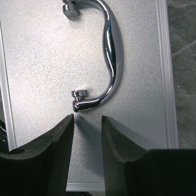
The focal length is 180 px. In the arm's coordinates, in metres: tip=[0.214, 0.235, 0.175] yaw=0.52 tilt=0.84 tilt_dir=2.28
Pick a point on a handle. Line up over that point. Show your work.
Handle: at (109, 53)
Where the gripper would land: (88, 118)
Gap right in the image ≈ 0.019 m
Gap up in the image ≈ 0.054 m
Image right, in the arm's axes = (cos(yaw), sin(yaw)) = (cos(0.52), sin(0.52)) = (0.868, 0.497)
Image up, in the arm's axes = (-sin(yaw), cos(yaw)) = (-0.497, 0.868)
Move = gap right * image right + gap up * image up = 0.019 * (0.868, 0.497) + 0.054 * (-0.497, 0.868) = (-0.010, 0.056) m
Goal = tip + move = (0.214, 0.235) + (-0.010, 0.056) = (0.204, 0.291) m
Distance to move = sqrt((-0.010)^2 + 0.056^2) = 0.057 m
Already lined up (within 0.02 m)? 0.057 >= 0.02, so no
